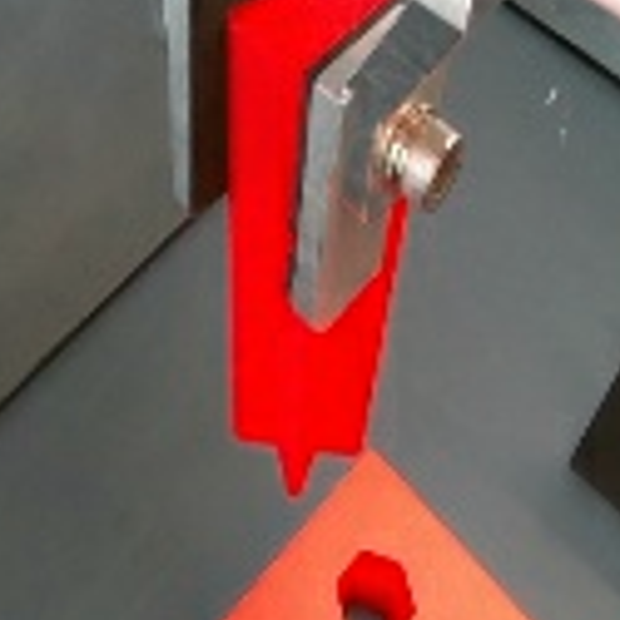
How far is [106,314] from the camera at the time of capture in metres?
0.472

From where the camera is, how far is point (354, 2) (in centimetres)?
14.7

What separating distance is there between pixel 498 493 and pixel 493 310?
0.097 m

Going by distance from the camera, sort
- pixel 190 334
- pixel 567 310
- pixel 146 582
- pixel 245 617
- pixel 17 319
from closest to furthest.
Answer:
1. pixel 245 617
2. pixel 146 582
3. pixel 17 319
4. pixel 190 334
5. pixel 567 310

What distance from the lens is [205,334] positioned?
47.1 centimetres

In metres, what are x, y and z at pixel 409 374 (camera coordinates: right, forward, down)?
(0.057, 0.468, 0.029)

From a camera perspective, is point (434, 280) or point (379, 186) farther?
point (434, 280)

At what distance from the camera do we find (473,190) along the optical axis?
543mm

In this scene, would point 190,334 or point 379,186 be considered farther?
point 190,334

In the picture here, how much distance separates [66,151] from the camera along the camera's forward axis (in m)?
0.449

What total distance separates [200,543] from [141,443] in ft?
0.190

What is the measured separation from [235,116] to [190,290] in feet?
1.113

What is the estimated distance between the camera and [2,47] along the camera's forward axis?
422mm

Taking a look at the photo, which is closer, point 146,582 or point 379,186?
point 379,186

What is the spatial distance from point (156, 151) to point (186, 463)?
0.154m

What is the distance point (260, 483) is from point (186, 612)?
0.069 m

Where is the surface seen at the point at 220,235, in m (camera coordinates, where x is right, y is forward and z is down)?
(-0.059, 0.508, -0.036)

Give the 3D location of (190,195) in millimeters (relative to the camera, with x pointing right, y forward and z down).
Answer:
(-24, 156, -17)

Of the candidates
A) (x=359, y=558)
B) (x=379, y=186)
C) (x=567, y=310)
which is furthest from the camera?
(x=567, y=310)

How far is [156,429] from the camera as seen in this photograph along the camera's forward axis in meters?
0.438

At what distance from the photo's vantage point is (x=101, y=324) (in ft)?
1.535

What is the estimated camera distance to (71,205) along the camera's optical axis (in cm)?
45.3

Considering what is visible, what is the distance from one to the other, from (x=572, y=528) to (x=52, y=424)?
0.959 ft
